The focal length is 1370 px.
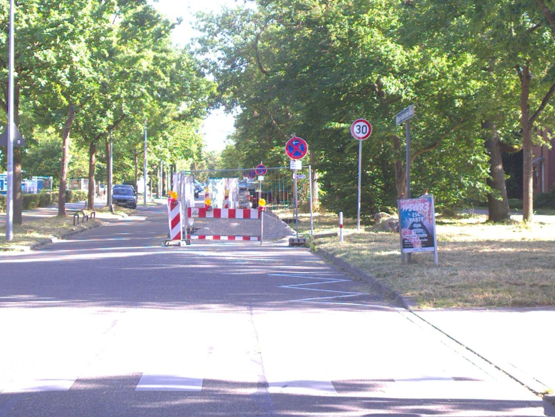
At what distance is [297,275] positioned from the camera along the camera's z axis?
2352 centimetres

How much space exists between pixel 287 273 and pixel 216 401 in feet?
46.9

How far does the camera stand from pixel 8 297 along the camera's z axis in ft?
62.5

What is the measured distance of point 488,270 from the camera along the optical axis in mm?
20734

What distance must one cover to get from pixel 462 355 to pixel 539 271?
7917 mm

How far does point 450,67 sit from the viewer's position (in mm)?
43603

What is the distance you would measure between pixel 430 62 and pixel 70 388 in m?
31.1

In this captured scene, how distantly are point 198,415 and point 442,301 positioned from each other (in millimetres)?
9014

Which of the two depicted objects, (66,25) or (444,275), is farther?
(66,25)

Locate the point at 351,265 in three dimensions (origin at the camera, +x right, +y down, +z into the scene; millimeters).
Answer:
(1431, 1092, 26425)

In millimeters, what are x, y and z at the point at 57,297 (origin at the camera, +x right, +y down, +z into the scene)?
(-3066, 1228, 18952)

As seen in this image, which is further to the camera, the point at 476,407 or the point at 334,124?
the point at 334,124

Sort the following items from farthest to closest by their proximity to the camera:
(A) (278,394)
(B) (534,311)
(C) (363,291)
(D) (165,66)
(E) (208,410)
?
1. (D) (165,66)
2. (C) (363,291)
3. (B) (534,311)
4. (A) (278,394)
5. (E) (208,410)

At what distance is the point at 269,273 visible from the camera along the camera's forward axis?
940 inches

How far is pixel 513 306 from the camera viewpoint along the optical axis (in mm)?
17293

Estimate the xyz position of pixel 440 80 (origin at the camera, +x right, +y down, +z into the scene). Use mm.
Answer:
(5228, -4055, 43899)

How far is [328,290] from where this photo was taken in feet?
66.1

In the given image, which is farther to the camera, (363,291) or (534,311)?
(363,291)

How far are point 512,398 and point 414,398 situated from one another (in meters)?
0.75

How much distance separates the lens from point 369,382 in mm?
10759

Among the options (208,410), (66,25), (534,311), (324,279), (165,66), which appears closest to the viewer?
(208,410)

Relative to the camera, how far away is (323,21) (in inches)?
1847

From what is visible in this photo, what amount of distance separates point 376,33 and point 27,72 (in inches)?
435
